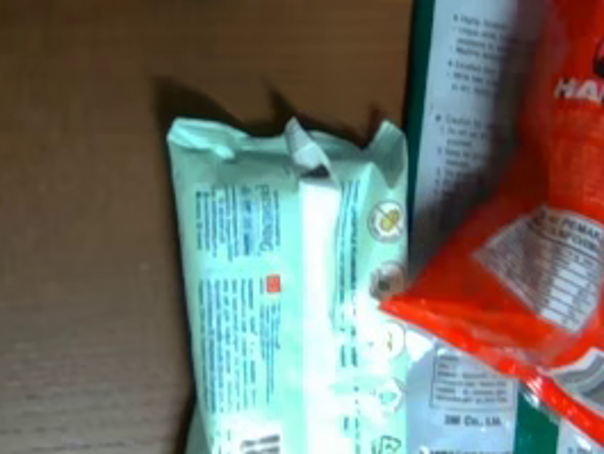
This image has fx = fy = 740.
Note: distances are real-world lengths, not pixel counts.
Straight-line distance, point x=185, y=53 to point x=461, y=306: 115mm.
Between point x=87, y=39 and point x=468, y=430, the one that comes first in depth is point x=87, y=39.
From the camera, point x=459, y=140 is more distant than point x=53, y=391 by 38mm.
